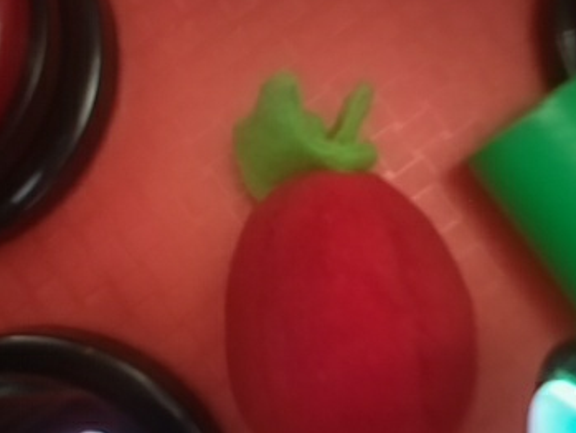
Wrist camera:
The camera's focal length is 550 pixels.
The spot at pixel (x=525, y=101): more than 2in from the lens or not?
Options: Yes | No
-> Yes
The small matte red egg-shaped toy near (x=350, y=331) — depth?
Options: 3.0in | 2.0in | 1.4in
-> 3.0in
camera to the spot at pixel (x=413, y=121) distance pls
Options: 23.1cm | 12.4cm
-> 12.4cm
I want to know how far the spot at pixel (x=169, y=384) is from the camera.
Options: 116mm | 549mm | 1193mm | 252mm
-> 116mm
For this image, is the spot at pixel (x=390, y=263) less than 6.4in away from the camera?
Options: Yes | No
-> Yes
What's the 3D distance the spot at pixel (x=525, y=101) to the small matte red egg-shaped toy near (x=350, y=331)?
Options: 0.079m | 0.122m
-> 0.079m
